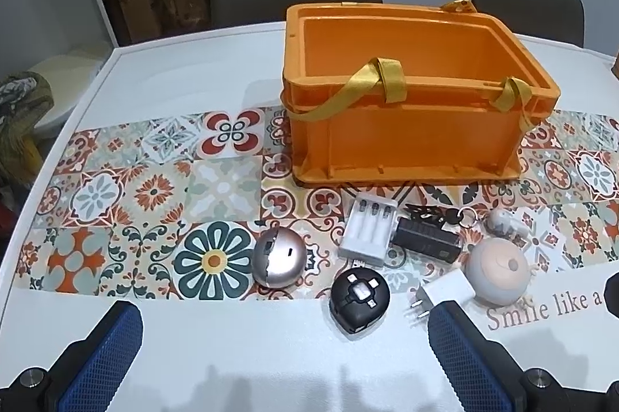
1. To shift a zoomed-in viewing window from the pink round lamp over to the silver round gadget, would the window move right or left?
left
2. To give the silver round gadget more sideways clearance from the pink round lamp, which way should the silver round gadget be slid in the image, left or right?
left
